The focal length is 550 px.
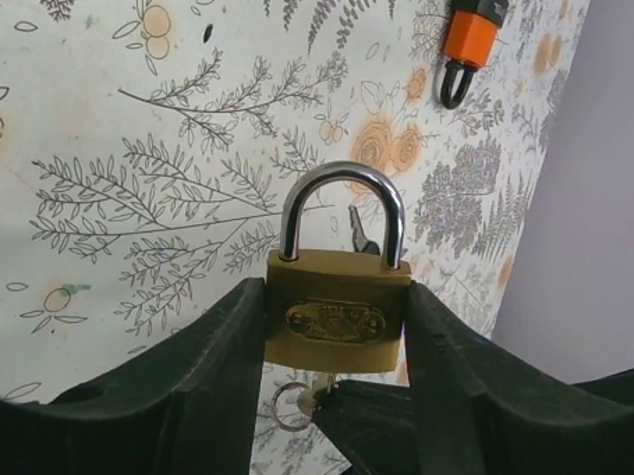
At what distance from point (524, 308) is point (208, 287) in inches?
20.40

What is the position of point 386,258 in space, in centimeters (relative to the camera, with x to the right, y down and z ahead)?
(1.8, 0.5, 13.8)

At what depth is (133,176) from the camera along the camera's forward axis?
0.18 m

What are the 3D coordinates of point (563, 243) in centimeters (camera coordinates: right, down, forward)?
(28.5, 0.7, 61.9)

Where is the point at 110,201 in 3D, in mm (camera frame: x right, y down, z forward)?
(-67, -12, 180)

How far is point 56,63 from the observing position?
0.15 m

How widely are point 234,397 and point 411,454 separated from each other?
0.263 feet

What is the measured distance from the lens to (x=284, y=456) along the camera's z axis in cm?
32.8

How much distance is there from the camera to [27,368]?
17.5 centimetres

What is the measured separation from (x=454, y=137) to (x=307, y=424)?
0.716 feet

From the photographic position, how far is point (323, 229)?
0.937ft

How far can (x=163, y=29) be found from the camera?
17.6 cm

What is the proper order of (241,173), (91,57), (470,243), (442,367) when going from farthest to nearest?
(470,243) > (241,173) > (91,57) > (442,367)

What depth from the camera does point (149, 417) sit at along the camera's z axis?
6.3 centimetres

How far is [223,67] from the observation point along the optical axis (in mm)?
200

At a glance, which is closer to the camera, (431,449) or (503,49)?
(431,449)

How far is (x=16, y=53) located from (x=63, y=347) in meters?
0.09

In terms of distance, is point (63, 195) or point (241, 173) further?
point (241, 173)

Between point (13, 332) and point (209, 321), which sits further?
point (13, 332)

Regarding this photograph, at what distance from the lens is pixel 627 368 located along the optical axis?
23.34 inches

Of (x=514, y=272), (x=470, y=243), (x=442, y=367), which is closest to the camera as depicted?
(x=442, y=367)

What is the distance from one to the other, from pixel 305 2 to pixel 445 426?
184 mm

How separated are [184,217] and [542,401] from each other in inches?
6.36
